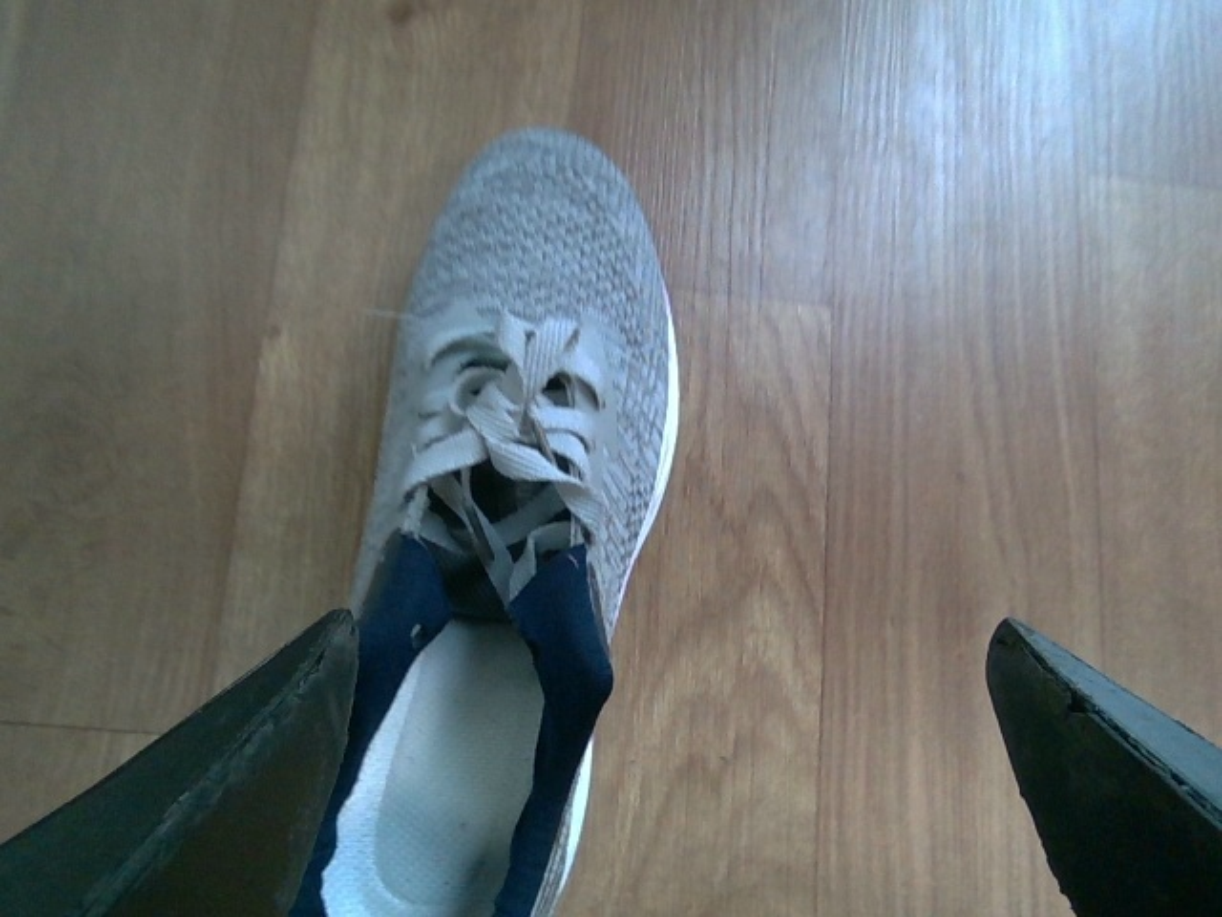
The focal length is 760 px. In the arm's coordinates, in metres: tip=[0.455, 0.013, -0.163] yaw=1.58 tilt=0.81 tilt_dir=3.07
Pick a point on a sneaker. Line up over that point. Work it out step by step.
Sneaker: pixel (526, 383)
Going straight down, the gripper lands at: (621, 656)
Offset right in the picture ~ -0.022 m
Offset up in the picture ~ 0.061 m
Picture right, in the arm's axes = (cos(yaw), sin(yaw)) = (cos(1.58), sin(1.58)) = (-0.009, 1.000)
Picture up, in the arm's axes = (-sin(yaw), cos(yaw)) = (-1.000, -0.009)
Move = offset right * picture right + offset up * picture up = -0.022 * (-0.009, 1.000) + 0.061 * (-1.000, -0.009) = (-0.061, -0.023) m
Target = tip + move = (0.455, 0.013) + (-0.061, -0.023) = (0.394, -0.010) m
Length of the move = sqrt((-0.061)**2 + (-0.023)**2) = 0.065 m
Lined up before the move (within 0.02 m)? 0.065 >= 0.02, so no
